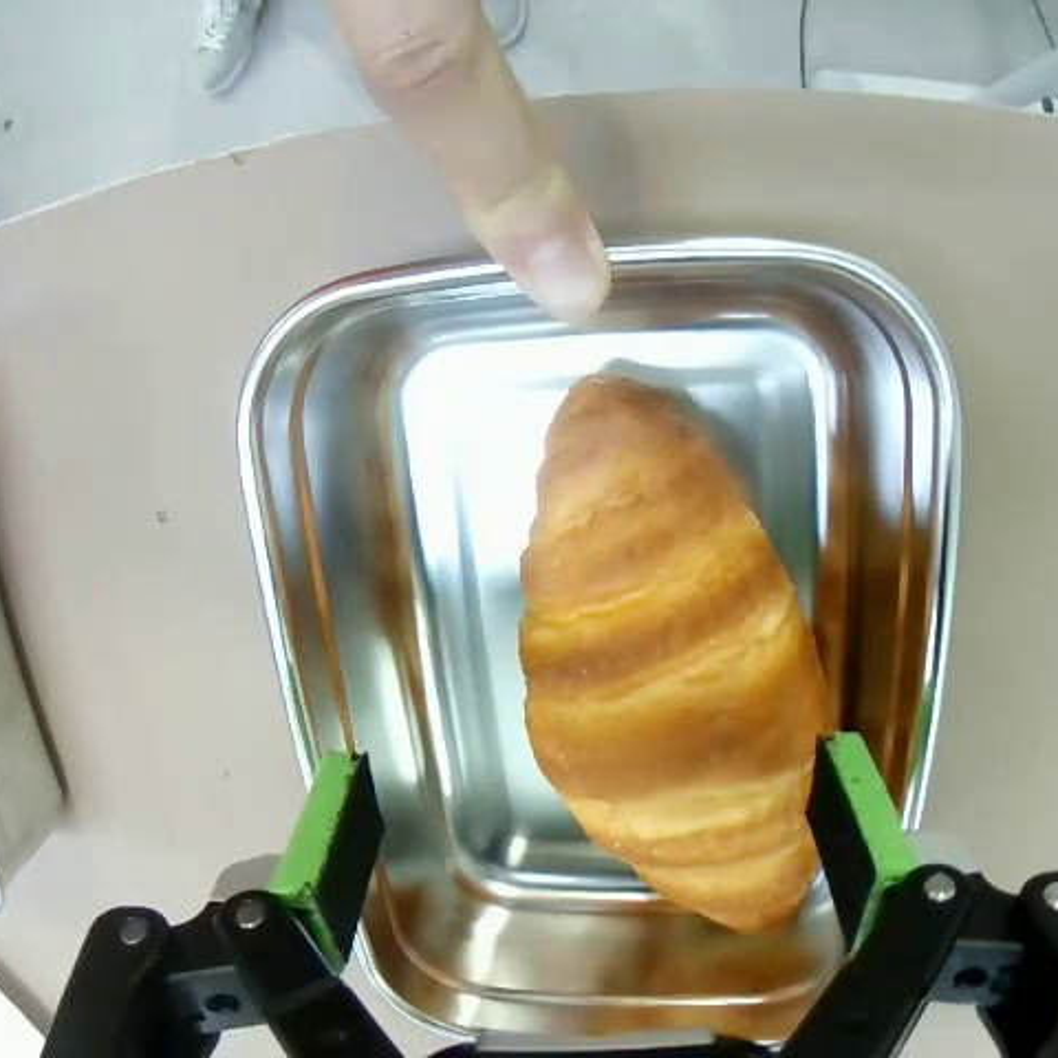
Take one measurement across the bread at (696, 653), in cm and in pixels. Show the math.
True size ≈ 5.8 cm
Edges: (521, 653), (818, 653)
Size in the image = 818 - 521 = 297 px
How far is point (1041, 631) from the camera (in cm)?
18.0
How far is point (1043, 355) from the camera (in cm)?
16.0
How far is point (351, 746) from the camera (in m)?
0.170
